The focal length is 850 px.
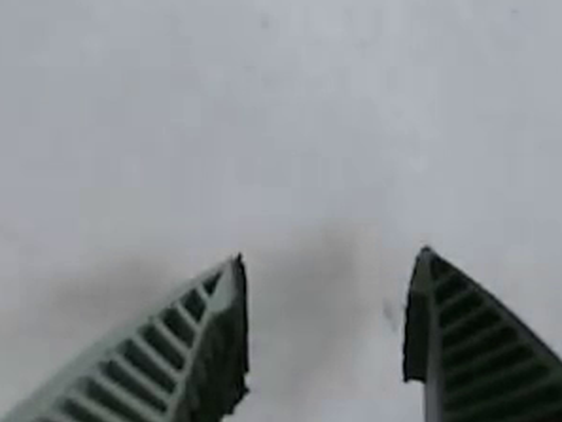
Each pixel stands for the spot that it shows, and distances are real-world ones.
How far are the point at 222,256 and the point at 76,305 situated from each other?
0.024m

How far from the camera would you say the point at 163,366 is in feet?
0.350

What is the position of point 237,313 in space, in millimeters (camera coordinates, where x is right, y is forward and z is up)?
(-6, 119, -14)

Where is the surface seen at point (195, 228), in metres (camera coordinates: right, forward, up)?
(-0.014, 0.137, -0.003)

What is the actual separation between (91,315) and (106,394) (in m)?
0.037

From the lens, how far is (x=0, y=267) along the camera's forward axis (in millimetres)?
137

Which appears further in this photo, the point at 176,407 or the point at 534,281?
the point at 534,281

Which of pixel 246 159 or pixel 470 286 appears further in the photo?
pixel 246 159

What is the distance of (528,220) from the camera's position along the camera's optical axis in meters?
0.138

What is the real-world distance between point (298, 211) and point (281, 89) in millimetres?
20

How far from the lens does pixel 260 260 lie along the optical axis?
0.138 m

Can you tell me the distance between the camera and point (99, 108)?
13.6 cm

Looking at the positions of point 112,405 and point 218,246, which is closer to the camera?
point 112,405

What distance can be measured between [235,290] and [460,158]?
0.143ft

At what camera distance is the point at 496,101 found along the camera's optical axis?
136 mm

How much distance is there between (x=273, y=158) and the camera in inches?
5.37

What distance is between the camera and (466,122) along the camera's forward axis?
136 millimetres

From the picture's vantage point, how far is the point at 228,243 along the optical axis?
0.137 meters

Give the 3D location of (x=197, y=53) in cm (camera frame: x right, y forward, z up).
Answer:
(-1.3, 13.5, 2.5)

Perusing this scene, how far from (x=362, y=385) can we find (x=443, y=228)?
28 millimetres
